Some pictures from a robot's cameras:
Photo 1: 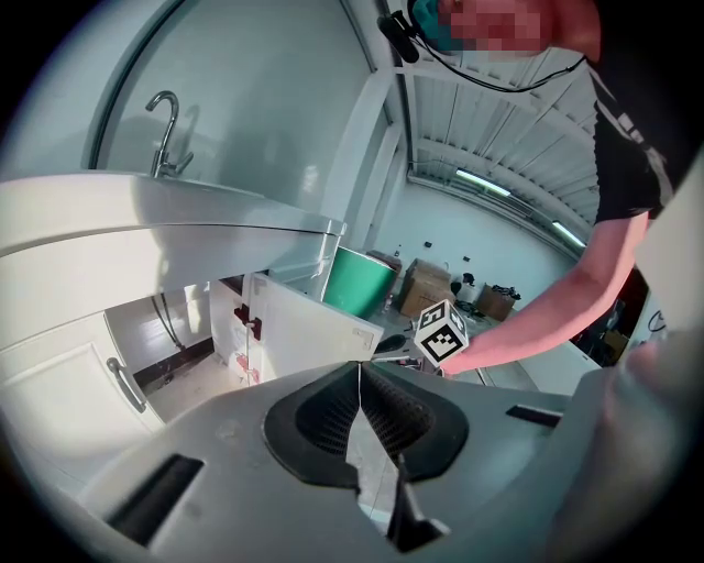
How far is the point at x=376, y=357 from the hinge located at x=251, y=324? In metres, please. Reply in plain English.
The 3D distance between the point at x=376, y=357 and the hinge located at x=251, y=324 comes to 0.280 m.
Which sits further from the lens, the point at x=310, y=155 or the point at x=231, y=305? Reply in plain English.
Of the point at x=231, y=305 and the point at x=310, y=155, the one farther from the camera is the point at x=310, y=155.
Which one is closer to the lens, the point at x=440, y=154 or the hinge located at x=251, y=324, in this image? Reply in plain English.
Between the point at x=440, y=154 and the hinge located at x=251, y=324, the one that comes first in depth is the hinge located at x=251, y=324.
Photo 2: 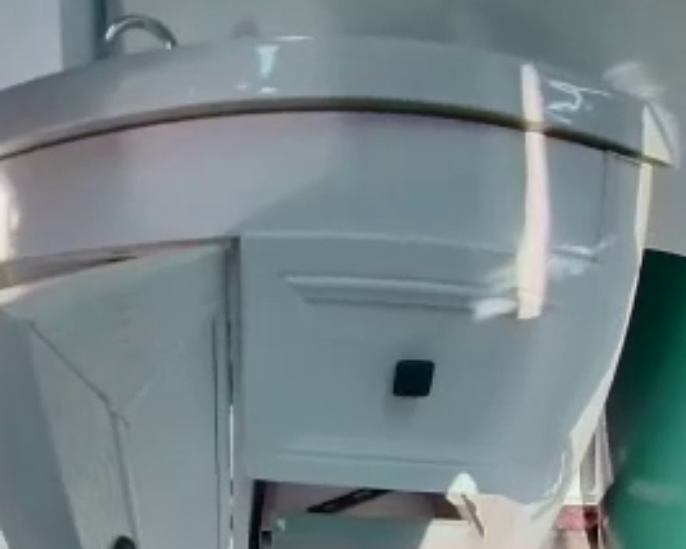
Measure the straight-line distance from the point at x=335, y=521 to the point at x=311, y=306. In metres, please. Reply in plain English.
The point at x=311, y=306 lies at a distance from the point at x=335, y=521 of about 0.242 m.
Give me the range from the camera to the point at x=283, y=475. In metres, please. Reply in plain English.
Measured from the camera, the point at x=283, y=475 is 0.327 m away.
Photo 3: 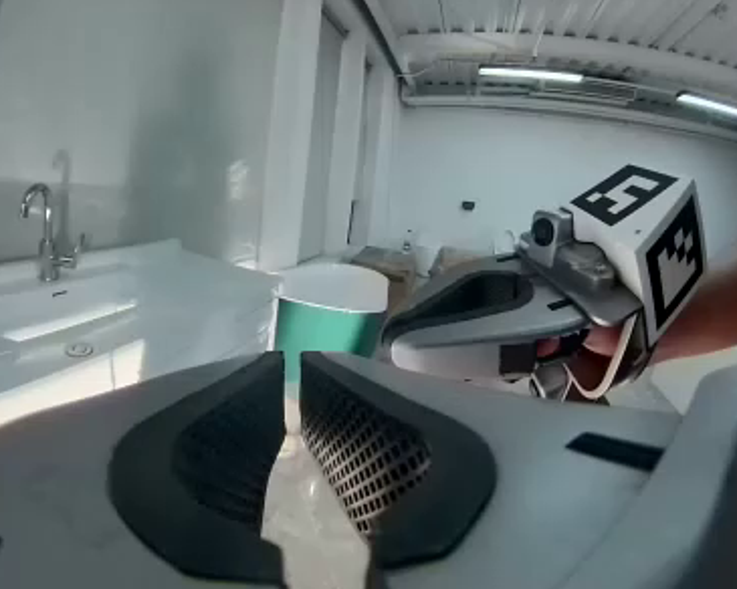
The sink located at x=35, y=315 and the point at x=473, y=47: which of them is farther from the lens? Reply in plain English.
In terms of distance to the camera, between the sink located at x=35, y=315 and the point at x=473, y=47 the larger belongs to the point at x=473, y=47.
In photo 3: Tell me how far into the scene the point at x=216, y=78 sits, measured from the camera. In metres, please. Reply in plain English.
The point at x=216, y=78 is at a depth of 0.997 m.
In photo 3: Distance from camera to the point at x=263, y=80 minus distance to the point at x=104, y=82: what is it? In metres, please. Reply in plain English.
The camera's distance to the point at x=263, y=80 is greater than its distance to the point at x=104, y=82 by 0.780 m.
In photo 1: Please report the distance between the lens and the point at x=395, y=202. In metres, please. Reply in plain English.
The z-distance from the camera to the point at x=395, y=202 is 3.551 m.
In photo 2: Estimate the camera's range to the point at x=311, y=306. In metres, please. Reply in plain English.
The depth of the point at x=311, y=306 is 0.312 m.
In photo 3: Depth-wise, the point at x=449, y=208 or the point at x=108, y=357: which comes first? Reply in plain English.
Comparing how far the point at x=449, y=208 and the point at x=108, y=357 are from the camera, the nearer is the point at x=108, y=357.
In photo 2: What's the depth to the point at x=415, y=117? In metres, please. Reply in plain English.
The point at x=415, y=117 lies at roughly 0.306 m from the camera.
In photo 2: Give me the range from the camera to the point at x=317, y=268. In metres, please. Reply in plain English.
Looking through the camera, the point at x=317, y=268 is about 0.309 m away.
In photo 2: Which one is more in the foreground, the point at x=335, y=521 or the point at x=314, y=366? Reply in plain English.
Of the point at x=314, y=366 and the point at x=335, y=521, the one nearer the lens is the point at x=314, y=366.
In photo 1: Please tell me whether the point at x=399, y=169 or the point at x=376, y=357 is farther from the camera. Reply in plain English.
Of the two, the point at x=399, y=169 and the point at x=376, y=357, the farther is the point at x=399, y=169.
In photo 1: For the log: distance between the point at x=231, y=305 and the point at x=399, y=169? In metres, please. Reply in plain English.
A straight line from the point at x=231, y=305 to the point at x=399, y=169 would be 3.575 m long.
